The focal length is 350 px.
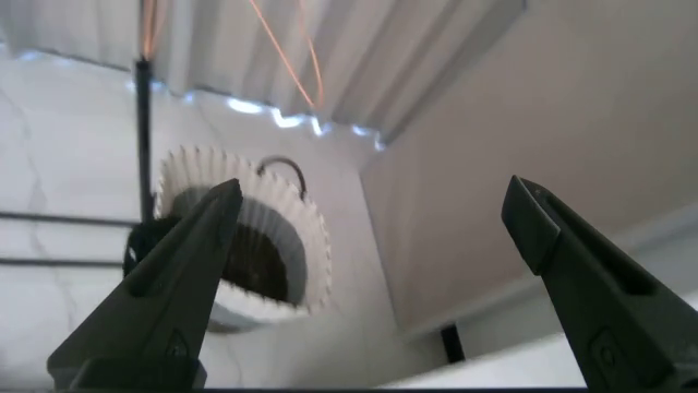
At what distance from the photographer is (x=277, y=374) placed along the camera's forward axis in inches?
44.93

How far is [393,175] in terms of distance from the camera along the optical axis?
1.61 m

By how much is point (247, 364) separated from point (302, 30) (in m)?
1.23

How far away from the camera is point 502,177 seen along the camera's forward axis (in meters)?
1.13

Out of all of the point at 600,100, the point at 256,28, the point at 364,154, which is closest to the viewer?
the point at 600,100

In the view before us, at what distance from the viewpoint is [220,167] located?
96.0cm

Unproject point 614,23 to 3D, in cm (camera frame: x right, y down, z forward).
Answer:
(71.8, -46.8, 92.0)

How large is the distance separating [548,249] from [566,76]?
1063 mm

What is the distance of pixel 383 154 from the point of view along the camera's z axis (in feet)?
5.57

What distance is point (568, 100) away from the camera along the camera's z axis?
99.0 centimetres

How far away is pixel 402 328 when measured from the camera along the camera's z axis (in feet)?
4.63

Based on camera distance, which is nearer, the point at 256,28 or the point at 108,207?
the point at 108,207

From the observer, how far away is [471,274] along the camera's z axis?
117.5cm

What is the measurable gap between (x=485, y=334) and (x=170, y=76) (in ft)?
5.22

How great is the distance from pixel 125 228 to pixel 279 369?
692mm

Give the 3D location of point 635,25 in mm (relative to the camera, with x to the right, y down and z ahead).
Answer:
(739, -441, 878)

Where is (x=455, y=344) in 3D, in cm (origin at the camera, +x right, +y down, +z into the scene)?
(44.9, 59.8, 143.0)

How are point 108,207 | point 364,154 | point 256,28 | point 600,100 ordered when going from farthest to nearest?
point 364,154, point 256,28, point 108,207, point 600,100

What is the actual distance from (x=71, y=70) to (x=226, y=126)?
61.7cm

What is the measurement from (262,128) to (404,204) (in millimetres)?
752

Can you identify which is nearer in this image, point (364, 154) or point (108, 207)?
point (108, 207)

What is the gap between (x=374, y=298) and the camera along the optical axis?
4.765 ft
